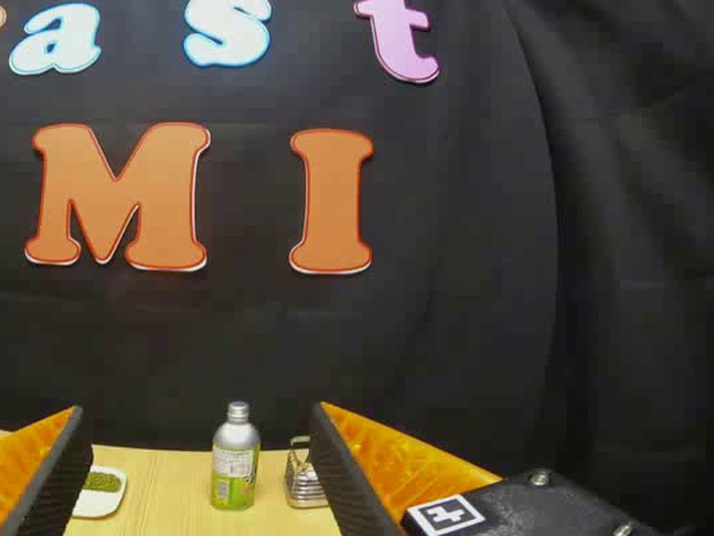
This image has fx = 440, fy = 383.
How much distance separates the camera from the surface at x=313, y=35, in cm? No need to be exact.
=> 80cm
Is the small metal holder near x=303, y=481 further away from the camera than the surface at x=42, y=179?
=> no
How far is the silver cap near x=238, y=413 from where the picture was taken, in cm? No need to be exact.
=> 50cm
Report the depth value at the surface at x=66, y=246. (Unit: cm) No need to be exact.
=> 69cm
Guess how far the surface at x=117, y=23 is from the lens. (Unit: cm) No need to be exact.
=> 69cm
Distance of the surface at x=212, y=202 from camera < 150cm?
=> yes
